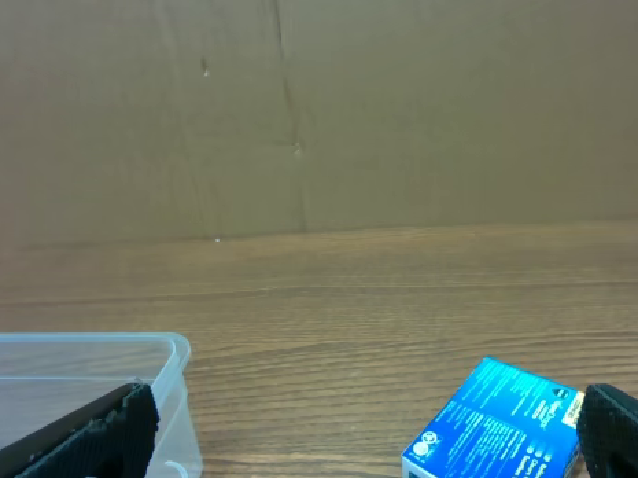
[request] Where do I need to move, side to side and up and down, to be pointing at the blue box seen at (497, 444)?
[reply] That's 8.1 cm right and 14.7 cm down.
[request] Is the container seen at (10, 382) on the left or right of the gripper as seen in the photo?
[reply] left
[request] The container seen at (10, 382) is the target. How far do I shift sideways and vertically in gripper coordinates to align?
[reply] Move the gripper 24.6 cm left and 14.4 cm down.
